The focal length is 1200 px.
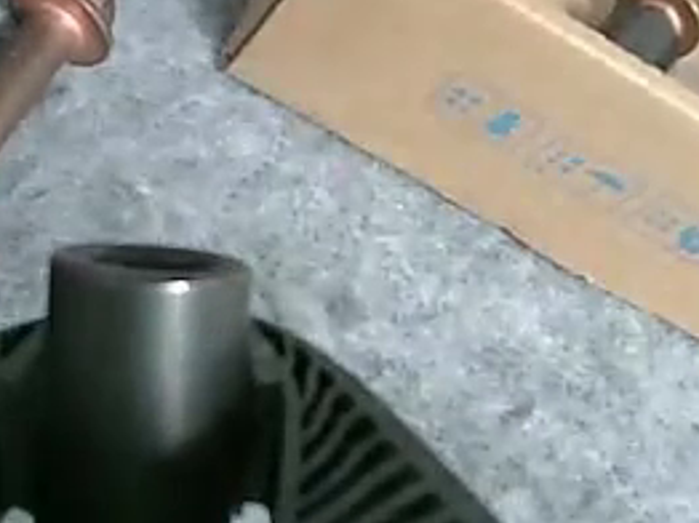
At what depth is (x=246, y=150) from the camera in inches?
8.70

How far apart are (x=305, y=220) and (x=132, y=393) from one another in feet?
0.380

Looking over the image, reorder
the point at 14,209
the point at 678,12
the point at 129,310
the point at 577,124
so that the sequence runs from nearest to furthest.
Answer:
1. the point at 129,310
2. the point at 14,209
3. the point at 577,124
4. the point at 678,12

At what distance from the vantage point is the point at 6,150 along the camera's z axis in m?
0.195

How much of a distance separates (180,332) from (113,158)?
10.4 centimetres

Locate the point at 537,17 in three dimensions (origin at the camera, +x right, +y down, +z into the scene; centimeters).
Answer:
(3.0, -4.0, 19.6)

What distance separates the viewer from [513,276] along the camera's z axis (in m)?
0.242

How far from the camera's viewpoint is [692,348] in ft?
0.849

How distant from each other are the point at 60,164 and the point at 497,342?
0.290 feet

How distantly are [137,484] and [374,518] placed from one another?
0.074 ft

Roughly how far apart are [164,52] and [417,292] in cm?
6.5

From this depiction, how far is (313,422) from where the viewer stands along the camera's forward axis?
11.3 centimetres

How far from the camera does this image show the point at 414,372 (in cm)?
22.0

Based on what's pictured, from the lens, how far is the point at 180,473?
4.34 inches

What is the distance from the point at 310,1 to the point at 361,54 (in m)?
0.014

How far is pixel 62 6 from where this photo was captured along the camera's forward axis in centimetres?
19.8

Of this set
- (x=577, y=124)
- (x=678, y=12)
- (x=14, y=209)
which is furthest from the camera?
(x=678, y=12)

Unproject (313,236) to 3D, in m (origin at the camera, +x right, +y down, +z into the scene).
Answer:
(-0.007, -0.005, 0.221)

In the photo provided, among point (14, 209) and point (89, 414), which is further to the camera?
point (14, 209)

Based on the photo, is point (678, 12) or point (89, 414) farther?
point (678, 12)

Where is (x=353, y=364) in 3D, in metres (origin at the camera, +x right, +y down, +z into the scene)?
(0.001, 0.018, 0.213)

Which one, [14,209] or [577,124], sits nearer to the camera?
[14,209]

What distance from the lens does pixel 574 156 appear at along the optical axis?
22.1 centimetres
